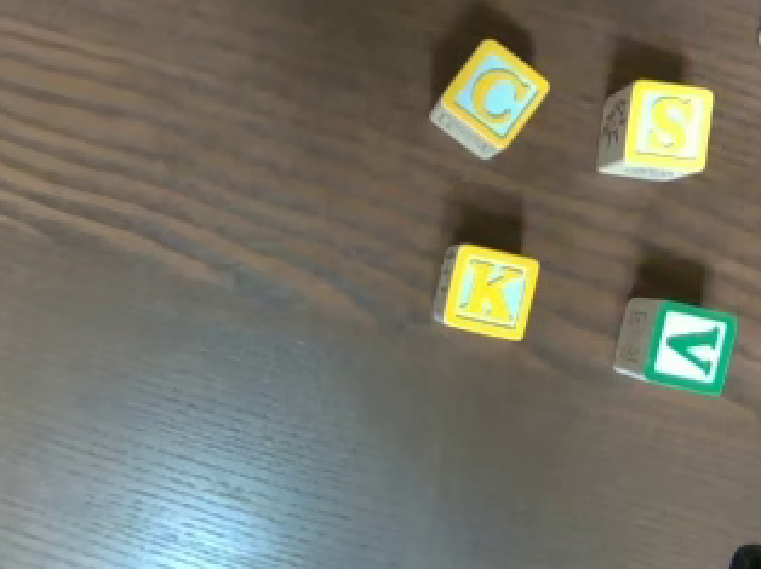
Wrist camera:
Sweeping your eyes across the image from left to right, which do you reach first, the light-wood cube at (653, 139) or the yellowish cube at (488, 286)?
The yellowish cube
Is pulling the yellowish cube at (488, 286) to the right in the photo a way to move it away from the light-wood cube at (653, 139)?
No
